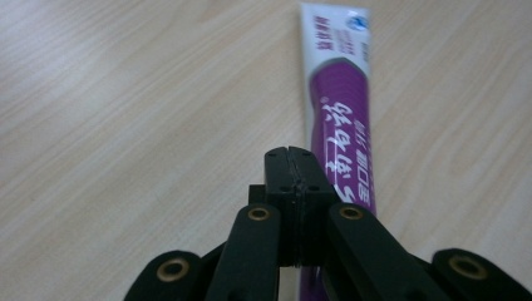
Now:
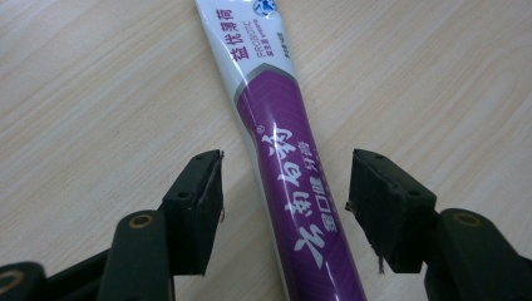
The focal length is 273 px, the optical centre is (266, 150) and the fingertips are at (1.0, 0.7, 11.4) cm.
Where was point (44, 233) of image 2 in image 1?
[110, 229]
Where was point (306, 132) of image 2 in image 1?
[364, 116]
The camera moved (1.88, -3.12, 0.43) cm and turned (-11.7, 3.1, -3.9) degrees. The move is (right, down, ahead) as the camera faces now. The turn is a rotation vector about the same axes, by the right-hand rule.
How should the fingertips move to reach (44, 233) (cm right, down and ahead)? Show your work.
Same point in image 1: (110, 229)
Lens distortion: small
With the camera's turn undone = (110, 229) rotated by (11.7, -3.1, 3.9) degrees = (92, 162)
Shift in y = 162 - 233 = -71 px
Pixels from centre = 162 - 150 = 12 px
Depth = (focal length · move down - pixels from centre · move ahead) / shift = (273 · (-3.12) - 12 · 0.43) / (-71) = (-851.76 - 5.16) / (-71) = -856.92 / (-71) = 12.1 cm
Right of the camera = (x - centre x) · depth / focal length = (44 - 266) · 12.1 / 273 = -9.8 cm
Down from the camera = (y - centre y) · depth / focal length = (233 - 150) · 12.1 / 273 = 3.7 cm
From the fingertips = (right, down, depth) - fingertips = (-9.8, 3.7, 12.1) - (1.0, 0.7, 11.4) = (-10.8, 3.0, 0.7) cm
Between the fingers? no
